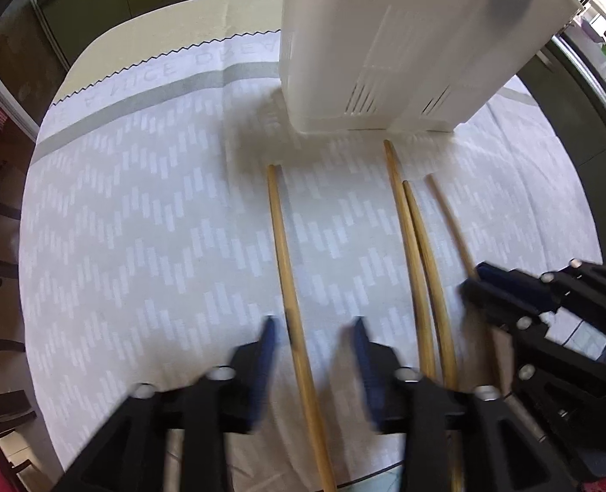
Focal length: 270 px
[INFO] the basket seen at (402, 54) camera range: 9.5 centimetres.
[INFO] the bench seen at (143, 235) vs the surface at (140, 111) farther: The surface at (140, 111).
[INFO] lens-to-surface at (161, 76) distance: 16.2 centimetres.
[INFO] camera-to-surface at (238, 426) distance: 6.3 centimetres.
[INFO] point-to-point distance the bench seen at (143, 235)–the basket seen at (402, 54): 16.4 centimetres.
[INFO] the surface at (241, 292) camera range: 13.0 centimetres.
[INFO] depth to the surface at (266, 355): 9.2 centimetres.
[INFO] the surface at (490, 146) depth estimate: 18.0 centimetres.
